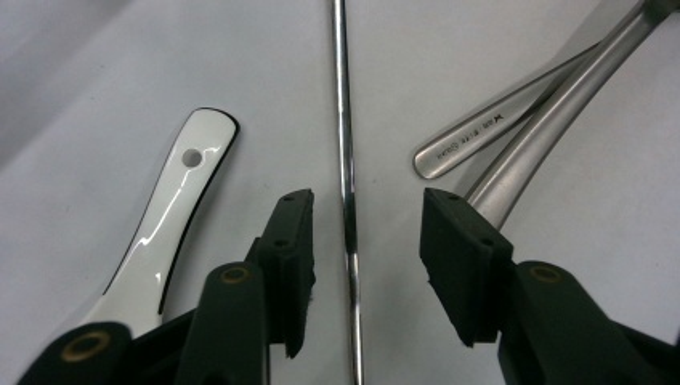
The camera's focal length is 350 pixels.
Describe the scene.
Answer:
A dark gripper is open over a pale grey surface, with a thin shiny metal rod running between its jaws. A white handle with a dark edge lies on the left, and brushed metal handles lie on the right.
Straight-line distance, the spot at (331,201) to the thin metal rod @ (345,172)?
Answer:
The distance is about 1.2 cm.
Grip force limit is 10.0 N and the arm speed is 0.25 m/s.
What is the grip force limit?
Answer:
10.0 N
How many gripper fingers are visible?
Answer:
There are two gripper fingers visible.
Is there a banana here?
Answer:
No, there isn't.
